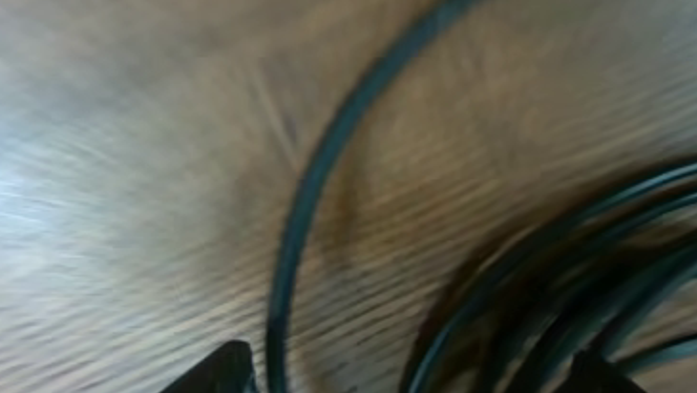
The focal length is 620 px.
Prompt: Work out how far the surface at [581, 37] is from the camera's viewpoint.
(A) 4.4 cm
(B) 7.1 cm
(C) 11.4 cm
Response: (C)

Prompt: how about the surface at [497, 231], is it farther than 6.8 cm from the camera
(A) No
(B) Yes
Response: (B)

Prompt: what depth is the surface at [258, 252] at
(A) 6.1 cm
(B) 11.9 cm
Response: (B)

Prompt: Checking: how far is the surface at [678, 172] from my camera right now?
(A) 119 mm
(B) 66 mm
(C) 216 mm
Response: (A)

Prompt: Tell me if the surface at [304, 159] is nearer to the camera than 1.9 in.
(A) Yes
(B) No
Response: (B)

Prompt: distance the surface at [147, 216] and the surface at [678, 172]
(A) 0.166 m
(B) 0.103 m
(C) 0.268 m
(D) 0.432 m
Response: (B)

